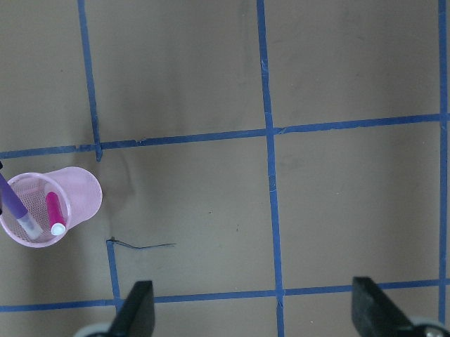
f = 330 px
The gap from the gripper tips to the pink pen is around 0.312m.
